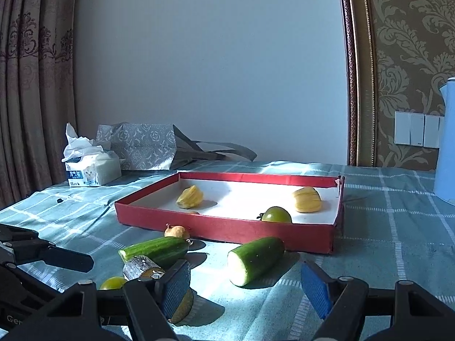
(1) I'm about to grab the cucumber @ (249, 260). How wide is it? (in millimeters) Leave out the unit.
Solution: 33
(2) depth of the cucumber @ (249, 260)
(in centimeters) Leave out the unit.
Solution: 24
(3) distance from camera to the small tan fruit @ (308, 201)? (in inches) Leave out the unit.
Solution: 15
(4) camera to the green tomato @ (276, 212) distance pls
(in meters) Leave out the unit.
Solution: 0.32
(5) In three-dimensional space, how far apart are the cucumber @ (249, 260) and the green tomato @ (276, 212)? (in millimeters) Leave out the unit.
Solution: 97
